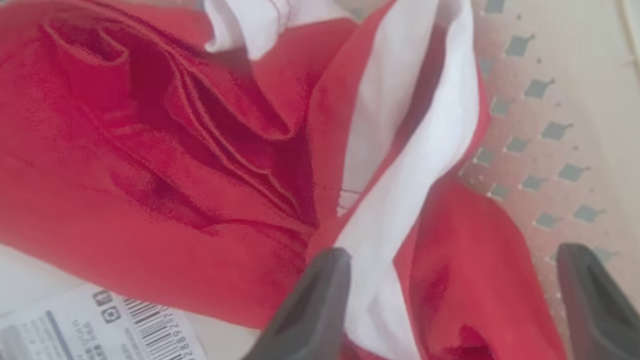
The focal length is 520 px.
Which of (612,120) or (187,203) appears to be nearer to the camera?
(612,120)

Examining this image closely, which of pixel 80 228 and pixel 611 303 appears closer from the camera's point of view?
pixel 611 303

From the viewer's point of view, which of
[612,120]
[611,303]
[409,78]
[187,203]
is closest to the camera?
[611,303]

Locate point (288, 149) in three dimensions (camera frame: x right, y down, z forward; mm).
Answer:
(-9, -9, 168)

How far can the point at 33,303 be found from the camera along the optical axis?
0.20 meters

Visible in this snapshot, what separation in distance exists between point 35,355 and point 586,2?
8.08 inches

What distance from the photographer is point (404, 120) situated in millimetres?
128

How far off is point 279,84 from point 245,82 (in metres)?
0.01

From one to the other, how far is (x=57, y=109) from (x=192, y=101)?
0.141ft

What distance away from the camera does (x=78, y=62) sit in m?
0.18

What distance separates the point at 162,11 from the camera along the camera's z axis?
17.6 centimetres

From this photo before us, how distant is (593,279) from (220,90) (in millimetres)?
123

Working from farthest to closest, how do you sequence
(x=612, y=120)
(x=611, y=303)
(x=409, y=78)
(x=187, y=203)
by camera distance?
1. (x=187, y=203)
2. (x=409, y=78)
3. (x=612, y=120)
4. (x=611, y=303)

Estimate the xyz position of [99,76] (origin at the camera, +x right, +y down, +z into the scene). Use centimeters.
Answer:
(-6.5, -3.1, 18.2)

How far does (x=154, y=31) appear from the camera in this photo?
0.17 m

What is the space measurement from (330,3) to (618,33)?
91 millimetres

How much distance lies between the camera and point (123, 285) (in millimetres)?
178

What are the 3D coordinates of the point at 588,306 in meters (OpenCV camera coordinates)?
(0.043, 0.021, 0.076)

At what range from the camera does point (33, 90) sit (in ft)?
0.60

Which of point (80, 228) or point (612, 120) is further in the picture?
point (80, 228)

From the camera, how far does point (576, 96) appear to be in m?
0.11

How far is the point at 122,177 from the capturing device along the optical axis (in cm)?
18.4

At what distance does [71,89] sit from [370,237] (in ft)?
0.37
